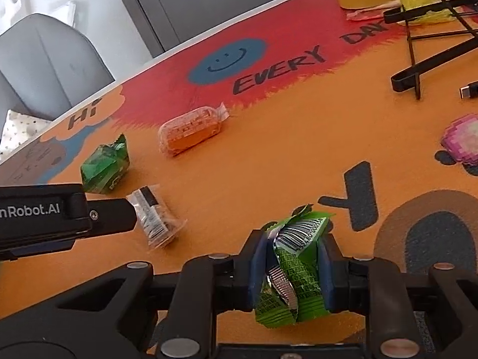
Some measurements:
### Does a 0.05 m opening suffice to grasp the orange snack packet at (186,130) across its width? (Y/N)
Y

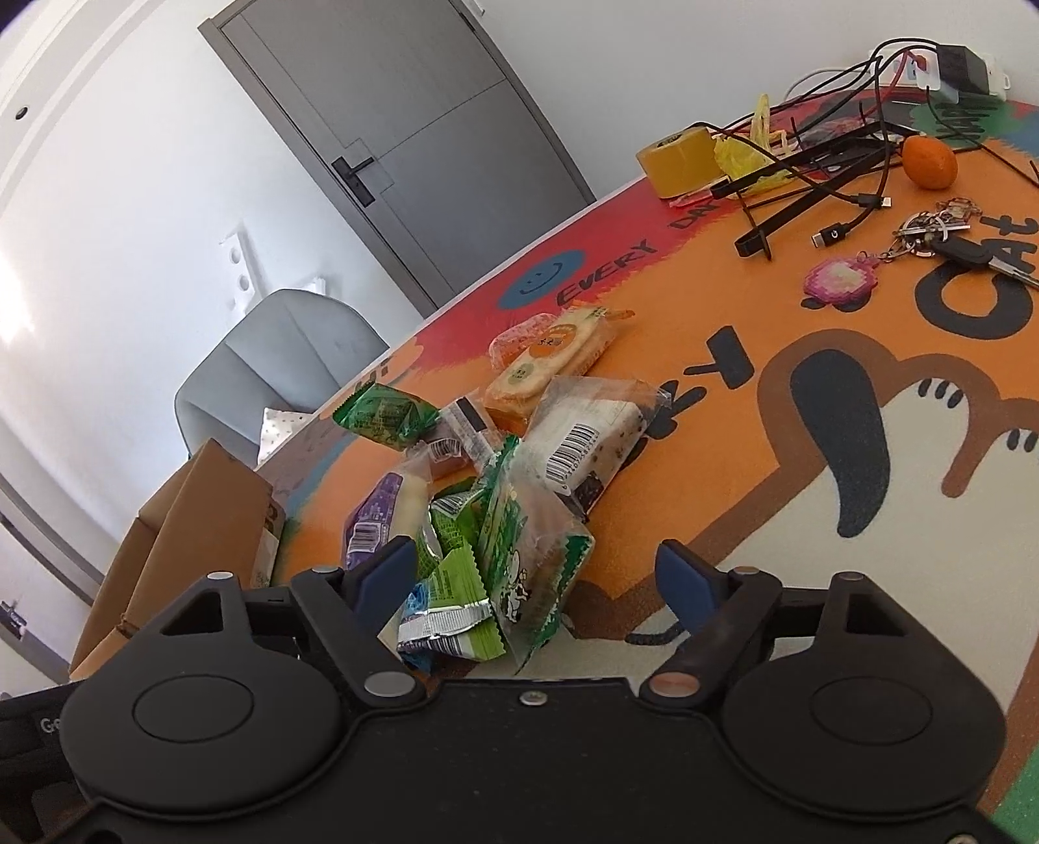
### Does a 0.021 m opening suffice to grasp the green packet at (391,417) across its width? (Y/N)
N

